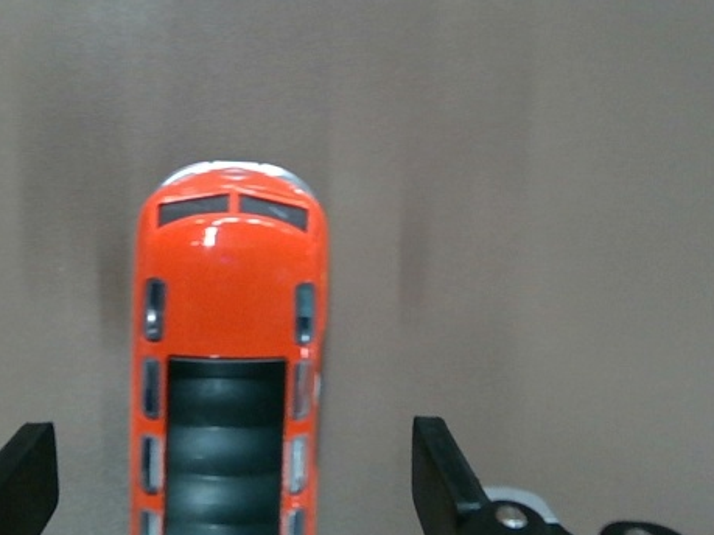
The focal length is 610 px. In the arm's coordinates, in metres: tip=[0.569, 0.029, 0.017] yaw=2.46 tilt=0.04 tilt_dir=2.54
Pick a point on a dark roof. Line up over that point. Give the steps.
Dark roof: at (224, 464)
Where the gripper would land: (237, 432)
Offset right in the image: about -0.002 m
Offset up in the image: about 0.009 m, ignoring height (the point only appears below the landing spot because of the viewpoint)
Image right, in the arm's axes = (cos(yaw), sin(yaw)) = (cos(2.46), sin(2.46)) = (-0.777, 0.630)
Image up, in the arm's axes = (-sin(yaw), cos(yaw)) = (-0.630, -0.777)
Move = offset right * image right + offset up * image up = -0.002 * (-0.777, 0.630) + 0.009 * (-0.630, -0.777) = (-0.004, -0.008) m
Goal = tip + move = (0.569, 0.029) + (-0.004, -0.008) = (0.565, 0.021) m
Length of the move = sqrt((-0.004)^2 + (-0.008)^2) = 0.009 m
Lined up before moving (within 0.02 m)? 0.009 < 0.02, so yes
